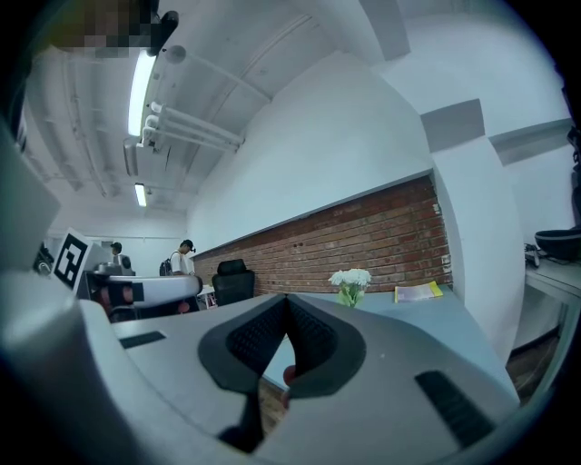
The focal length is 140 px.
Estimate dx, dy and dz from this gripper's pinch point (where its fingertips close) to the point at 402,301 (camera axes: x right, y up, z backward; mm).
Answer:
(605, -332, -443)

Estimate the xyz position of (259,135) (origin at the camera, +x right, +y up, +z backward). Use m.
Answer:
(-0.378, 1.171, -1.533)

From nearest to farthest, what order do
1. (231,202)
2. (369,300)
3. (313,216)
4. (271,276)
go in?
(369,300) < (313,216) < (271,276) < (231,202)

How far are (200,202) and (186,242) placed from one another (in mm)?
1484

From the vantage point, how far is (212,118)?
1.575m

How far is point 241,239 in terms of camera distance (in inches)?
75.44

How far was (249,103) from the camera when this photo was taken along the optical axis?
1.473 meters

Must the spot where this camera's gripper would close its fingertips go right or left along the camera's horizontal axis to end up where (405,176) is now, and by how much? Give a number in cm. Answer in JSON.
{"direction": "right", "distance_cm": 65.8}

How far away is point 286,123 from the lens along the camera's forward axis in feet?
4.034

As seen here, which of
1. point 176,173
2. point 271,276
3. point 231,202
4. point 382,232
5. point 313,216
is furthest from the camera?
point 176,173

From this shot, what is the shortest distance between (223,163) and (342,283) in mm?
2650

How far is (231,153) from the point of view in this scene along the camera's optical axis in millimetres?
2053

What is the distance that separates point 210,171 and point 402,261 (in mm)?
3572

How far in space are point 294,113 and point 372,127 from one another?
842 mm

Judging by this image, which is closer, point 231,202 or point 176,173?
point 231,202

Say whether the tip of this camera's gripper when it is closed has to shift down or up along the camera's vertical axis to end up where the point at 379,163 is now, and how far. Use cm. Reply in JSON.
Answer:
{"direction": "up", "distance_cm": 44.2}

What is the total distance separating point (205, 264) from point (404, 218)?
3811mm

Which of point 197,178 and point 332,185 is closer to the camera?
point 332,185

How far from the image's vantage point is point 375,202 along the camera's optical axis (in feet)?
2.739

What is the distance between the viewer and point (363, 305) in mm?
667

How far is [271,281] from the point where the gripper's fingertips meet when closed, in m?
1.475

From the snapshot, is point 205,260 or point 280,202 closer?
point 280,202

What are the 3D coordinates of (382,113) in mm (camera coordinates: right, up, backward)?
(624, 761, -649)

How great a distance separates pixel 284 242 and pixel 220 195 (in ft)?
5.217

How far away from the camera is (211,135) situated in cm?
159.1

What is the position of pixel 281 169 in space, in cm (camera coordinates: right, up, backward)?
(-6.7, 55.4, -123.6)

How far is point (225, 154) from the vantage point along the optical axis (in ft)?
7.299
